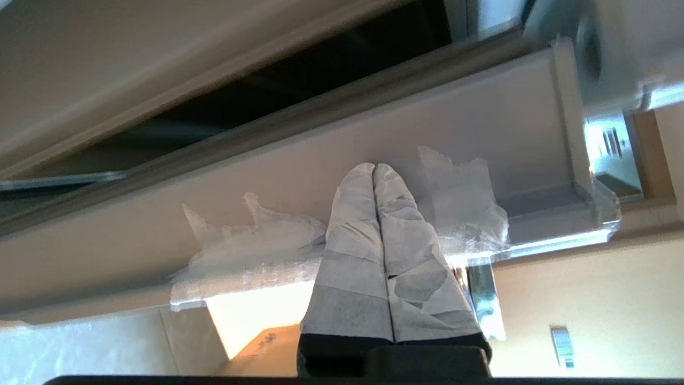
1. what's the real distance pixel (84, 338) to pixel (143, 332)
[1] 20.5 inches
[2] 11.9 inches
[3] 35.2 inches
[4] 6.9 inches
[4] 6.9 inches
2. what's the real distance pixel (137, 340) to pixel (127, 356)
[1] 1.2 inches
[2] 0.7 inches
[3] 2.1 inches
[3] 2.1 inches
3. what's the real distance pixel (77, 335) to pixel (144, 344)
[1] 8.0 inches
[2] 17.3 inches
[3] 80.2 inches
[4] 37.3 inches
[1] 8.0 inches
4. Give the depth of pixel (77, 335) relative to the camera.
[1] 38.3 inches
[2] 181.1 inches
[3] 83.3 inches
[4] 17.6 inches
[1] 38.3 inches
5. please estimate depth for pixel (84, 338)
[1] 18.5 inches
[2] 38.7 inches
[2] 38.7 inches
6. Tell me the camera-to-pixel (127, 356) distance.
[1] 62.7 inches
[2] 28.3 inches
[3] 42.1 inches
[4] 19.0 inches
[3] 42.1 inches
